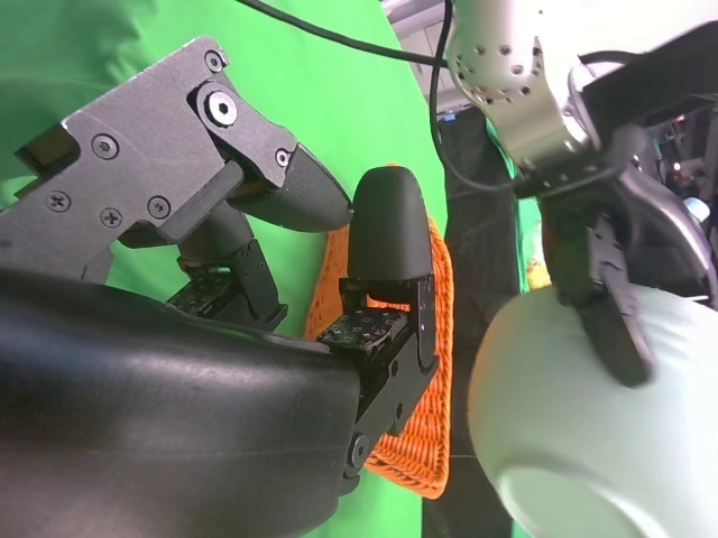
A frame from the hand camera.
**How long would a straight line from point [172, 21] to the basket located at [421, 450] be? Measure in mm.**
429 mm

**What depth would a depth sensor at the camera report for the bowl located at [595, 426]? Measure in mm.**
216 mm

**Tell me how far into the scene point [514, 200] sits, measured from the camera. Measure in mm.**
1113 mm

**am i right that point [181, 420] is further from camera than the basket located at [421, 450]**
no

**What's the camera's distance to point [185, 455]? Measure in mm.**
70 mm

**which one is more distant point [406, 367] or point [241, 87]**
point [241, 87]

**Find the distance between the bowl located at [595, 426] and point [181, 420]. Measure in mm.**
213 mm

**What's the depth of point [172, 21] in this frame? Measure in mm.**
322 mm

